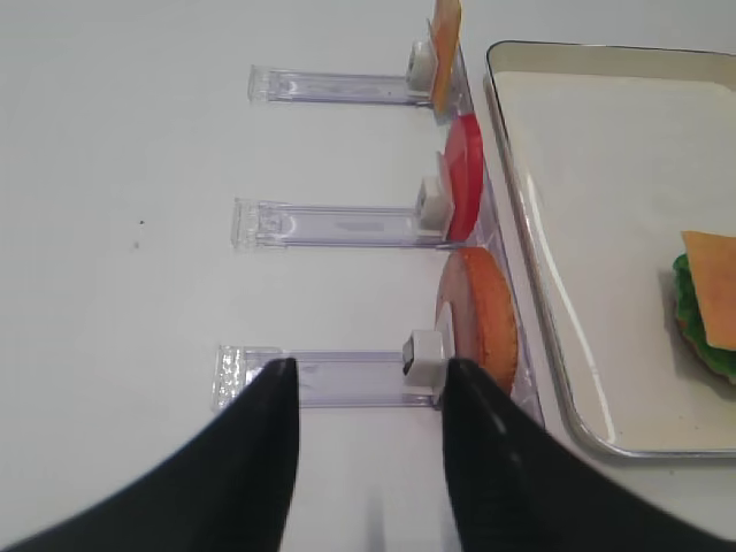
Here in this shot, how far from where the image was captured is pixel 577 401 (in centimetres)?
33.6

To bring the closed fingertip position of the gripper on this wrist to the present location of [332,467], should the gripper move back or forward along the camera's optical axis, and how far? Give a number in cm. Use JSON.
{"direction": "forward", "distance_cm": 18.1}

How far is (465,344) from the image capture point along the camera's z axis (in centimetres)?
26.8

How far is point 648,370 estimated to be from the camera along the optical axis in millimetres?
352

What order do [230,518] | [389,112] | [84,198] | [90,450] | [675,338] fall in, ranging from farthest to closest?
[389,112] > [84,198] > [675,338] > [90,450] > [230,518]

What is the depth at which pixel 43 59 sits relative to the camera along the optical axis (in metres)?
0.475

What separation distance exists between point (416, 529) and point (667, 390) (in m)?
0.176

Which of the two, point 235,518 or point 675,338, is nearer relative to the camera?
point 235,518

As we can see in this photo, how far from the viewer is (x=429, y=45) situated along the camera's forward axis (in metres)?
0.453

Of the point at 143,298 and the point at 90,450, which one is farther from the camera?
the point at 143,298

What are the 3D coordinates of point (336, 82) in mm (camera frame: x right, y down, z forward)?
(-28, -145, 487)

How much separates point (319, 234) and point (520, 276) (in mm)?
142

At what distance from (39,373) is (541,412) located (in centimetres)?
28.6

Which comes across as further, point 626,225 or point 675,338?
point 626,225

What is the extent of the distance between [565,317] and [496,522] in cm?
30.8

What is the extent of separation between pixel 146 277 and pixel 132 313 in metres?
0.026

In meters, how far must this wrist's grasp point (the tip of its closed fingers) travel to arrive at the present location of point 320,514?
0.201

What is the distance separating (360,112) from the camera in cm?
47.0

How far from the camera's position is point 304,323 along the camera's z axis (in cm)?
35.0

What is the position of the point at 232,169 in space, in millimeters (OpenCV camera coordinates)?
(-101, -60, 420)

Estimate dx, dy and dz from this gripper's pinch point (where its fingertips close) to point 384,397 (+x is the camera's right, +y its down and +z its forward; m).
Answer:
(0.008, 0.057, 0.205)

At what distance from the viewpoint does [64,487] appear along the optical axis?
0.285 metres

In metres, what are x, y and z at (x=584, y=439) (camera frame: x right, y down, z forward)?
(0.121, 0.107, 0.320)

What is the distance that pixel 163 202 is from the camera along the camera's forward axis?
1.302ft

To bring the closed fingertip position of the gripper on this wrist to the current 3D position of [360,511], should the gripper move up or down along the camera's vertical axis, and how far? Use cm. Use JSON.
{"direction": "down", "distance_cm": 10.6}

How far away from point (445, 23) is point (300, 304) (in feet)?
0.779

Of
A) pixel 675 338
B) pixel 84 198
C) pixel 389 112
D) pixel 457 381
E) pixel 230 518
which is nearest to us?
pixel 230 518
